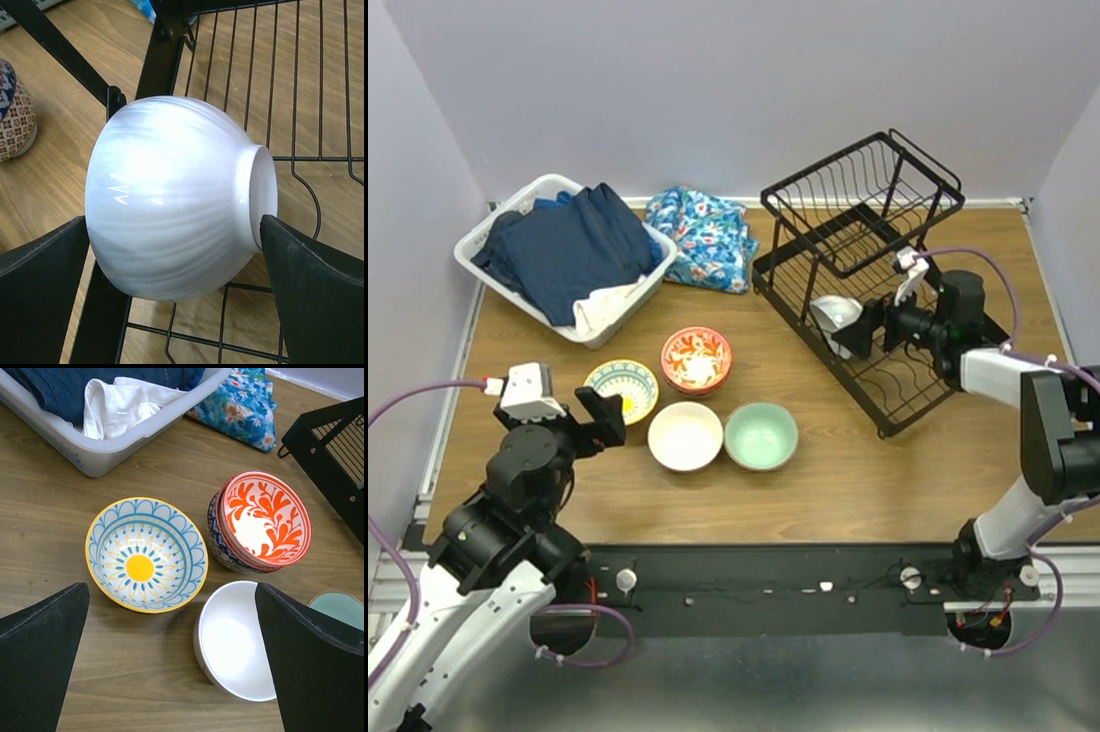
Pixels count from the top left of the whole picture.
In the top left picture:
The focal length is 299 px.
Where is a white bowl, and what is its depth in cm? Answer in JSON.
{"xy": [168, 198], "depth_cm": 12.1}
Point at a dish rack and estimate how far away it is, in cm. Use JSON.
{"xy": [161, 56], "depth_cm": 23.0}
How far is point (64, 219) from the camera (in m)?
0.281
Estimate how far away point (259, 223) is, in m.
0.141
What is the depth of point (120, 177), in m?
0.125
